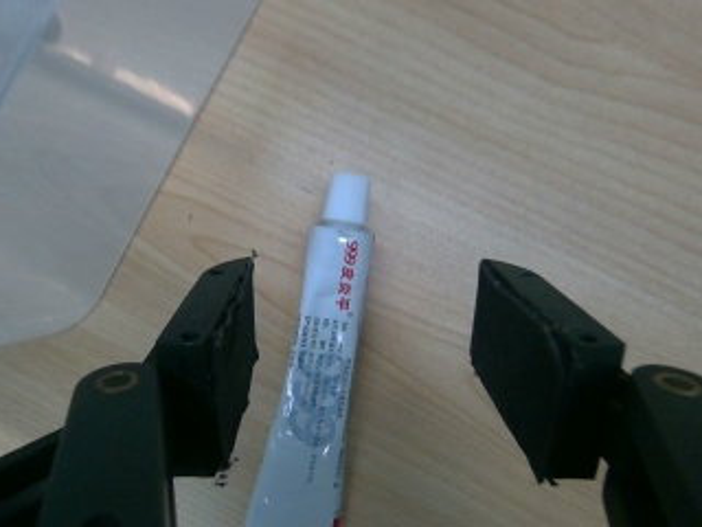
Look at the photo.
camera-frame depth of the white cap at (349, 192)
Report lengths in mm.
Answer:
155
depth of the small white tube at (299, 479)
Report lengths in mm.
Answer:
153
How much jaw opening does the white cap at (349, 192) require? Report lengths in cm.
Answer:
1.3
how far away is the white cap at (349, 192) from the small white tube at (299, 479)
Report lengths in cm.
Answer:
9.4
